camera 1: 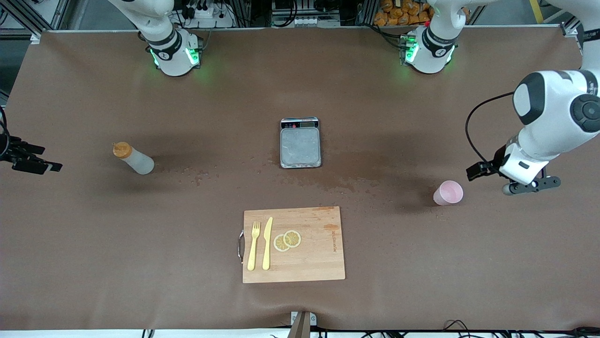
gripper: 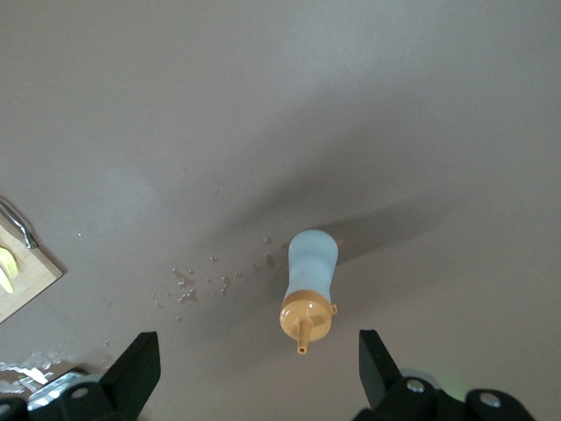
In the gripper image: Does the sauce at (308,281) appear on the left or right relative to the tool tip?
right
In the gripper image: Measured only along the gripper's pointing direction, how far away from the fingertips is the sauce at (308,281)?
roughly 8.1 inches
